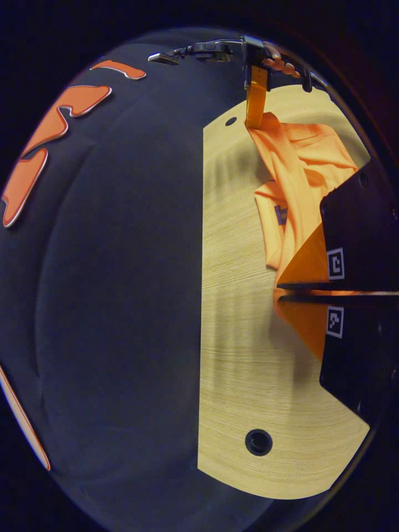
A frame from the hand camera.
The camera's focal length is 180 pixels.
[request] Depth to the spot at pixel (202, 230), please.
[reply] 15.9 inches.
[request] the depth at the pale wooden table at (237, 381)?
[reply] 9.2 inches.
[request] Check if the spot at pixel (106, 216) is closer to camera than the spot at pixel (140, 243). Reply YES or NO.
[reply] YES.
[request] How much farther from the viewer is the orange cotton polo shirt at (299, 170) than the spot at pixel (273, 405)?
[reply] 1.7 inches.
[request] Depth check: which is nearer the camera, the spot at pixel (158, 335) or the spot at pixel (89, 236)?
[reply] The spot at pixel (89, 236).
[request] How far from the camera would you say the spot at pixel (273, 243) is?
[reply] 10.2 inches.
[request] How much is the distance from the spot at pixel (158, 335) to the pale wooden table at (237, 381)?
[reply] 6.4 inches.
